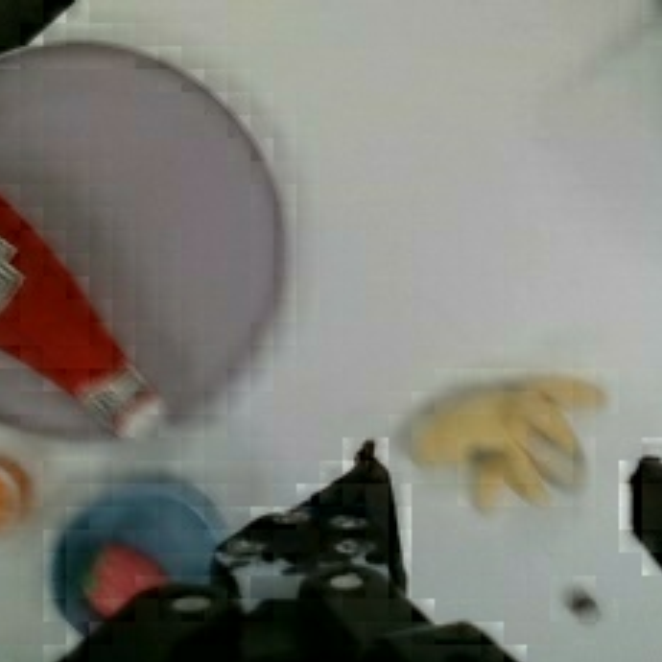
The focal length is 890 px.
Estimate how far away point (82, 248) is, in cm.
58.1
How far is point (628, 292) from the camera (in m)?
0.590
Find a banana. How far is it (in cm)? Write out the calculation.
Pixel: (505, 433)
Edge pixels: (498, 386), (527, 503)
Span in pixels = sqrt((527 - 498)**2 + (503 - 386)**2) = 121 px
Real span ~ 8.0 cm
Distance = focal length * real span / span in pixels = 890 * 8.0 / 121 = 58.8 cm
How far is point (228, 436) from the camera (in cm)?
59.8
